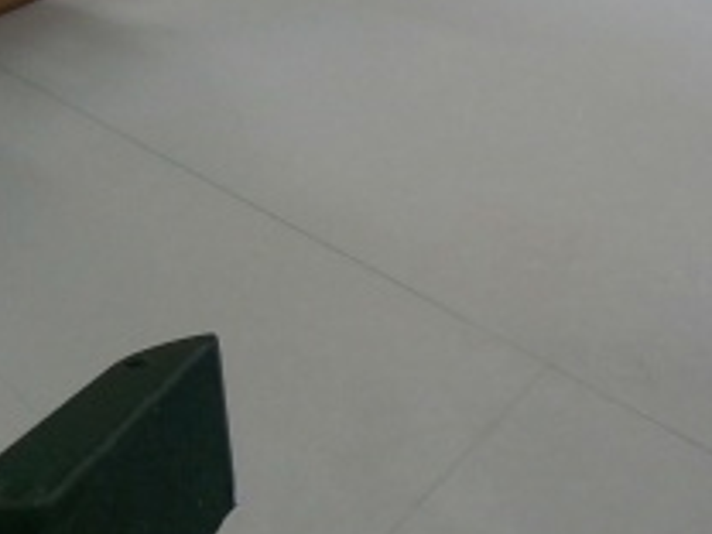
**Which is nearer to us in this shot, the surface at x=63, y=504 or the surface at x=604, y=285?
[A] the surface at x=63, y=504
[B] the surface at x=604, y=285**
A

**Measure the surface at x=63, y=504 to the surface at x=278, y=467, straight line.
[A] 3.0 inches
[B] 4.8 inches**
B

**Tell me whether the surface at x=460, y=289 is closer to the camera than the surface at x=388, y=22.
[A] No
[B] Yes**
B

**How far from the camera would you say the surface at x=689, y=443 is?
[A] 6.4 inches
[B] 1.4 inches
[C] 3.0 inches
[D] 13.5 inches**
A

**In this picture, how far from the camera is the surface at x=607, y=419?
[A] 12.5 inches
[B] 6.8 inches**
B

